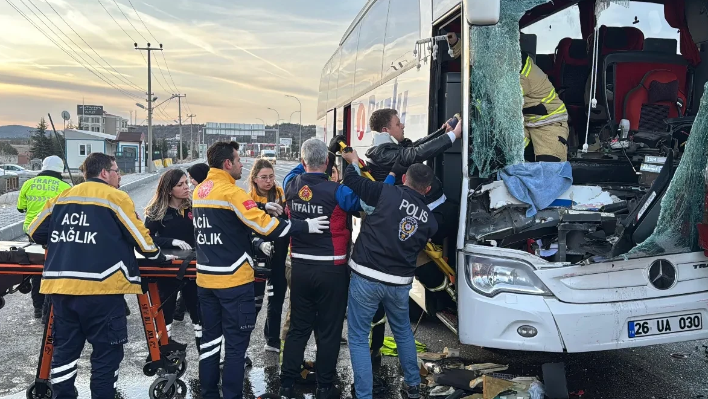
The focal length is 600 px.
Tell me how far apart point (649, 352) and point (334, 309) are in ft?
10.2

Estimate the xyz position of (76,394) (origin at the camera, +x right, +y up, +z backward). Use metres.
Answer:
(-1.86, -1.31, -4.00)

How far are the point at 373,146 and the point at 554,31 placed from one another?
2533mm

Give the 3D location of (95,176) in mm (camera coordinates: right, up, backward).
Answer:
(-1742, 152, -4020)

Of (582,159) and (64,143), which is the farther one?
(64,143)

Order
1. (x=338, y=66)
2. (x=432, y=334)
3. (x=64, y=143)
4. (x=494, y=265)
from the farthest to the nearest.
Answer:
(x=64, y=143)
(x=338, y=66)
(x=432, y=334)
(x=494, y=265)

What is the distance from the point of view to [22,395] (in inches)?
174

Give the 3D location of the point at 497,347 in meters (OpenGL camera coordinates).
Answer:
(0.93, -0.96, -3.91)

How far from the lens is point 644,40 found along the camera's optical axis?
233 inches

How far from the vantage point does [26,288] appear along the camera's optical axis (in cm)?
461

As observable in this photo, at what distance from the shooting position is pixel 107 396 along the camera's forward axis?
12.8 feet

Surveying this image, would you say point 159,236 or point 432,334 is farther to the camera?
point 432,334

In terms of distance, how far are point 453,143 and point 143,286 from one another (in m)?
2.59

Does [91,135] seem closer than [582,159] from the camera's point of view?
No

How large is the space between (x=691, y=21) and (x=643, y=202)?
2.43 m

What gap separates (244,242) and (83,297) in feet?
3.55

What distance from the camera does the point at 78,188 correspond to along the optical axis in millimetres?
3884

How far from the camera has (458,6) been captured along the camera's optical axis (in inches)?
167

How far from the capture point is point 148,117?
4836 centimetres

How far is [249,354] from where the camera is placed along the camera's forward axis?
540 centimetres

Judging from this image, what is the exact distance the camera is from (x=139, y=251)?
407 cm

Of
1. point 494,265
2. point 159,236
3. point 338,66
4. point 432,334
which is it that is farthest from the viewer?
point 338,66

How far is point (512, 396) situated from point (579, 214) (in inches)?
54.5
